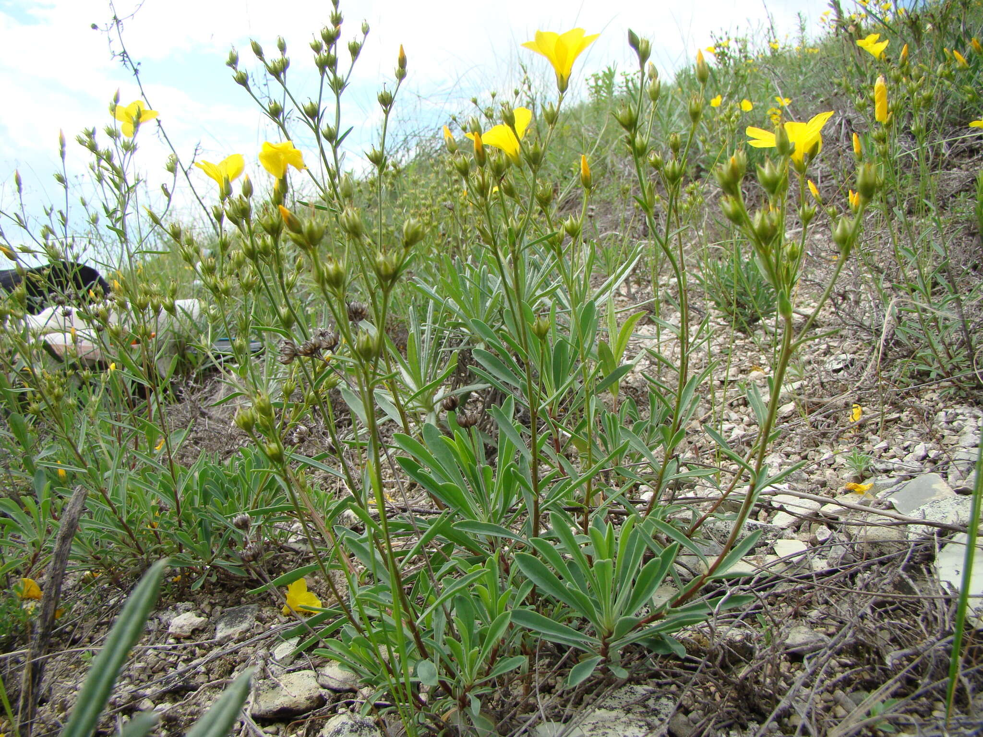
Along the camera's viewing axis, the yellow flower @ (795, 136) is 29 centimetres out.
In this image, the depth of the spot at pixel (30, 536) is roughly 41 centimetres.
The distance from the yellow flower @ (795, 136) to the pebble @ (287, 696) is 33 centimetres.
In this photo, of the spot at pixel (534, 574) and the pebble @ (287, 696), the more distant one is the pebble @ (287, 696).
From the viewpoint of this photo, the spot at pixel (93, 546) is 42 centimetres away.
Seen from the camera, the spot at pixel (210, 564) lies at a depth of 40 centimetres.
